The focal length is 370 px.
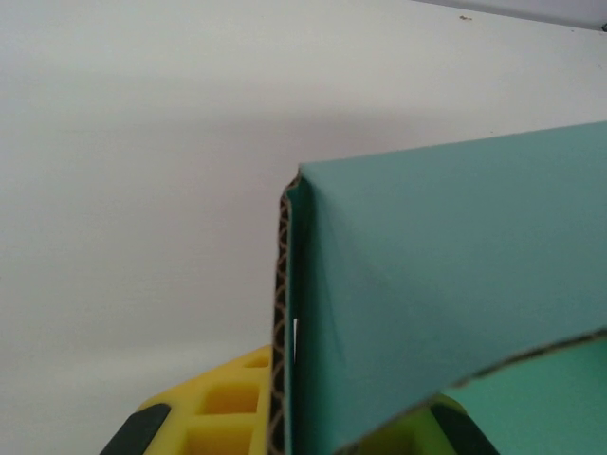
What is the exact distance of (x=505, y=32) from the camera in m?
0.48

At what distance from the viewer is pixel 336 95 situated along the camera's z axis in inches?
13.51

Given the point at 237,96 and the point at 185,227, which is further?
the point at 237,96

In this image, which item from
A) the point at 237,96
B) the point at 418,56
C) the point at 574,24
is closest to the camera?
the point at 237,96

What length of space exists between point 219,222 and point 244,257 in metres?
0.03

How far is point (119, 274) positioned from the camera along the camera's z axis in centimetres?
22.7

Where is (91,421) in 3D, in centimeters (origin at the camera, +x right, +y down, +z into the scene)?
(-11.0, 10.2, 19.3)

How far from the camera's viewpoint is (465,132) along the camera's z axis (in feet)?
1.23

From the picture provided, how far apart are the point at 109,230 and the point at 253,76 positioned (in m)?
0.18

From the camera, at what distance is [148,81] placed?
289 millimetres

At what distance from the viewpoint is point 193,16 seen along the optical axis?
331mm

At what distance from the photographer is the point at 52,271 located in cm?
21.7

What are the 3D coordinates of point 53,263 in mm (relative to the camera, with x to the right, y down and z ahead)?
(-147, 21, 219)

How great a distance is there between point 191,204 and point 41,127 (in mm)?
113

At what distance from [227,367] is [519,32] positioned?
1.941 ft

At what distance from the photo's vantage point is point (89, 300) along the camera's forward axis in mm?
216

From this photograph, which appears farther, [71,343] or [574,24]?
[574,24]

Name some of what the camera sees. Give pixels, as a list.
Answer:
- card [446,284]
